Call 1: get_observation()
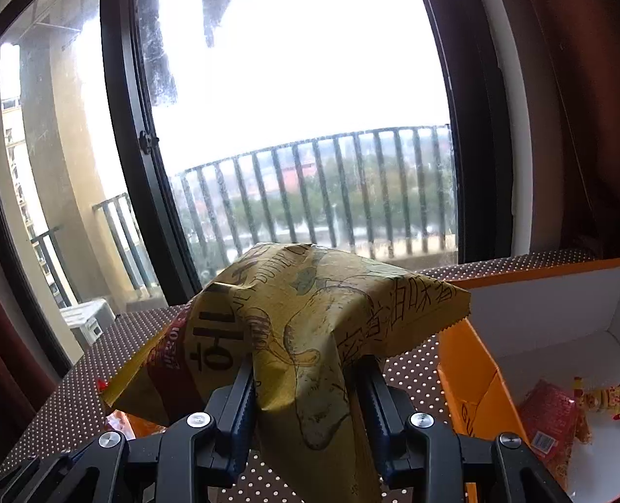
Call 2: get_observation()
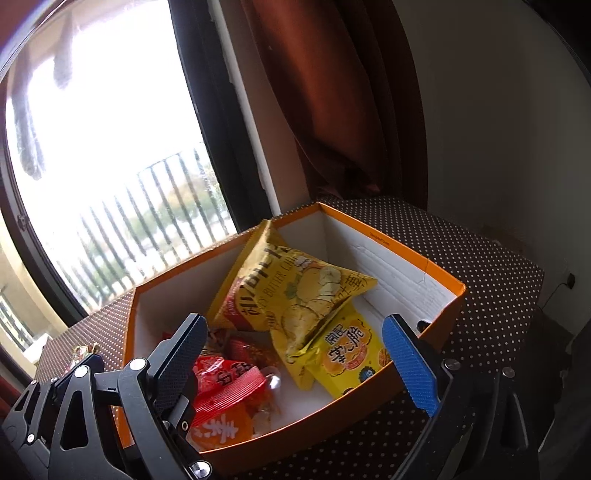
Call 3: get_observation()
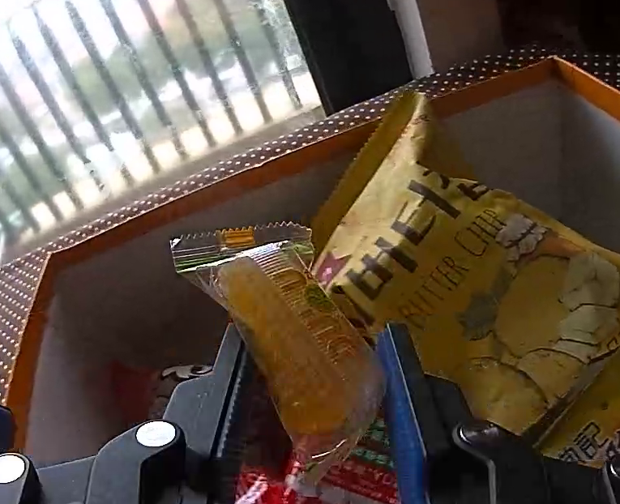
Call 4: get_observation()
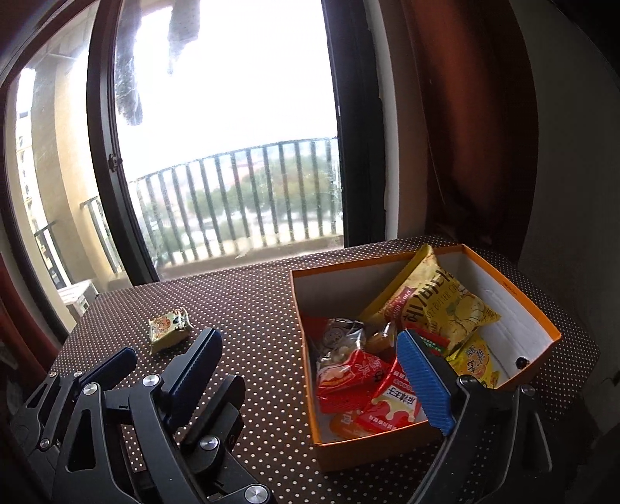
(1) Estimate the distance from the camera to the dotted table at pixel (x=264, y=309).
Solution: 0.434 m
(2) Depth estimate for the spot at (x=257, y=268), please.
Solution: 0.565 m
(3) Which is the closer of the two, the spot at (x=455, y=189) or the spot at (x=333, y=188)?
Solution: the spot at (x=455, y=189)
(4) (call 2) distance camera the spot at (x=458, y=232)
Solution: 0.381 m
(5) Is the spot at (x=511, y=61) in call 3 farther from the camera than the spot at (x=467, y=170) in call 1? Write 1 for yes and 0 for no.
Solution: 0
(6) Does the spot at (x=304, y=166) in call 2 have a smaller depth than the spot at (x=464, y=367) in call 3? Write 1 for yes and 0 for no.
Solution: 0
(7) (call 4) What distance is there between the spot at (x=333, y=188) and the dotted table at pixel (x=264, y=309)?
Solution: 0.483 m
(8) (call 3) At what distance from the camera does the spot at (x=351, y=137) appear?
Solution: 0.231 m
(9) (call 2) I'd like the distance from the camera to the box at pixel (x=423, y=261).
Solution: 0.177 m
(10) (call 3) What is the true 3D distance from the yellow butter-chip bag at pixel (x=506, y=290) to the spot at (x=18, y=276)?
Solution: 0.508 m
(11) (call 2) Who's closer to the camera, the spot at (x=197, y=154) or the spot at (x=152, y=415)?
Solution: the spot at (x=152, y=415)
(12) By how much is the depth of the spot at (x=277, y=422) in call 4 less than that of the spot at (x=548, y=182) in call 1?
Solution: 0.233 m
